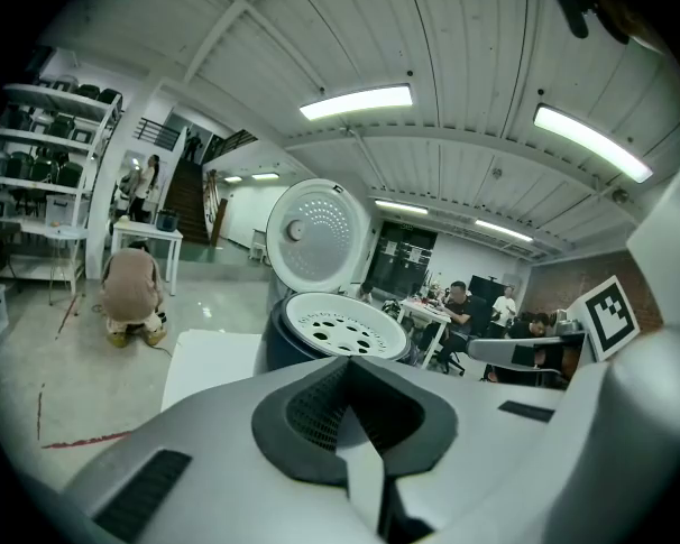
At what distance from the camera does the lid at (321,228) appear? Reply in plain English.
The camera is separated from the lid at (321,228) by 0.39 m.
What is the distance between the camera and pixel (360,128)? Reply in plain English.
Pixel (360,128) appears at a camera distance of 1.94 m.
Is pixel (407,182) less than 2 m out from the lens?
No
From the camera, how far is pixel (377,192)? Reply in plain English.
In this image, the depth of pixel (377,192) is roughly 3.84 m.
